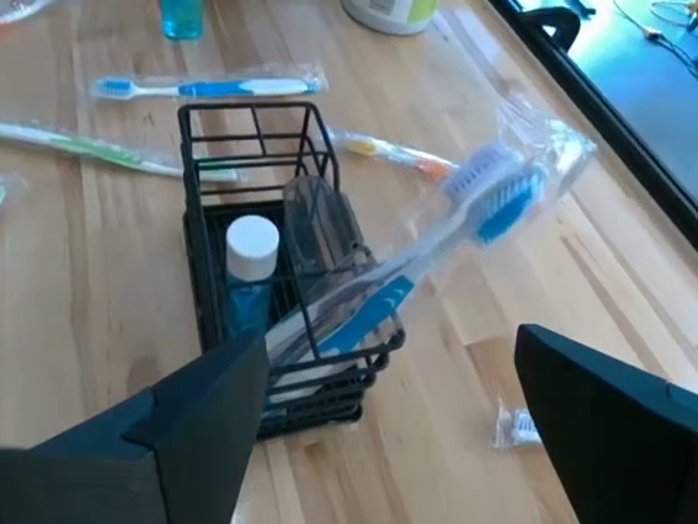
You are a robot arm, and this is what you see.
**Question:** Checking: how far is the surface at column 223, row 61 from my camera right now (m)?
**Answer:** Approx. 0.427 m

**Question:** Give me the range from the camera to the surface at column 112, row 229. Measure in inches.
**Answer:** Approx. 12.1 in

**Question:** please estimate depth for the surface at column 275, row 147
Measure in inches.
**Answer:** Approx. 15.0 in

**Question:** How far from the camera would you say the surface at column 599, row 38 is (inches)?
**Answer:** Approx. 99.9 in

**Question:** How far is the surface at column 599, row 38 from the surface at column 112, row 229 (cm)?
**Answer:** Approx. 295.6 cm

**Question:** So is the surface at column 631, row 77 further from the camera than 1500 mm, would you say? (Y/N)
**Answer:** Y

